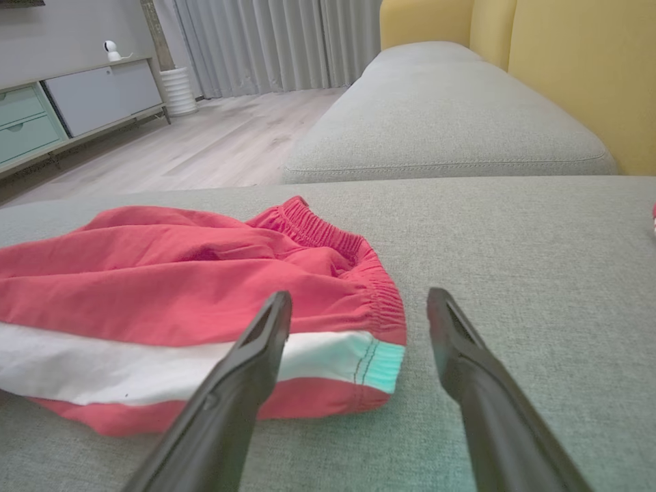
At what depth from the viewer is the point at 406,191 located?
34.0 cm

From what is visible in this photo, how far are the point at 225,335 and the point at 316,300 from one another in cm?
4.5

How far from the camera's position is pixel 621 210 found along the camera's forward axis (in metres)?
0.253

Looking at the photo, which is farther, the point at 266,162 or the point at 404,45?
the point at 404,45

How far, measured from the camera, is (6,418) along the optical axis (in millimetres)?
174

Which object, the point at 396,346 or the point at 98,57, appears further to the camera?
the point at 98,57

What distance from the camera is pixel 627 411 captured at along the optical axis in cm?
12.3

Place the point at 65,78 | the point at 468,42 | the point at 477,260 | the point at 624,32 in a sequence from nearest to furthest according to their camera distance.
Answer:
the point at 477,260
the point at 624,32
the point at 65,78
the point at 468,42

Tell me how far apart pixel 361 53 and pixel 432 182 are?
343.4 cm

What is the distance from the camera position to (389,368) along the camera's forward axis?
5.05 inches

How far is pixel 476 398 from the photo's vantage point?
0.219 feet

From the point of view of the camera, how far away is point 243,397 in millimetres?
73

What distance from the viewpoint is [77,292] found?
0.175m

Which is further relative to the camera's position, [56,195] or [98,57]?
[98,57]

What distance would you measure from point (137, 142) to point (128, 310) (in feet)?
8.963

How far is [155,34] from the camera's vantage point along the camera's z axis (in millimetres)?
2987

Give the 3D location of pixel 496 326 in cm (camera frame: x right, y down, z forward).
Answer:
(8.9, 4.3, 16.9)

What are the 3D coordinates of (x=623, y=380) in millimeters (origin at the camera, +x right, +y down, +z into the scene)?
(133, 60, 134)

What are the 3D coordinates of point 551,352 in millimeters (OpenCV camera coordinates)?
(109, 52, 152)

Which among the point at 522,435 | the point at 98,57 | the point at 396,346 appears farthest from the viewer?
the point at 98,57

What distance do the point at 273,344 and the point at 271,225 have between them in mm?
156

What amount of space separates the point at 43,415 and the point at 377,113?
0.660 meters

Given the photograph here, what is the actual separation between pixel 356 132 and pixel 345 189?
0.291 m
